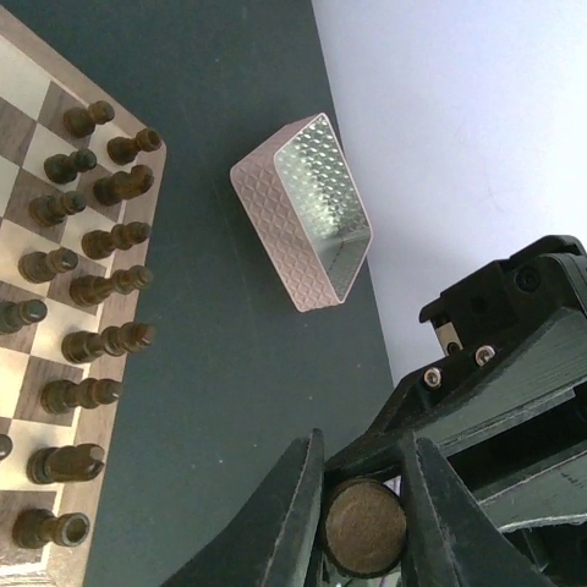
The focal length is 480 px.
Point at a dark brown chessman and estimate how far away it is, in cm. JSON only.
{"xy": [81, 121], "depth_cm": 27.0}
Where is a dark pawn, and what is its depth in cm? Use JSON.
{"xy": [5, 317], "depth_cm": 21.4}
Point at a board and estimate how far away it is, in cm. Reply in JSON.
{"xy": [23, 86], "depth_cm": 25.2}
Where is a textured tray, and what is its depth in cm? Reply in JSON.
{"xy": [312, 262], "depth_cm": 48.2}
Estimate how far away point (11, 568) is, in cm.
20.8
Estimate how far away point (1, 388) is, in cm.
21.7
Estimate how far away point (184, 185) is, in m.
0.39
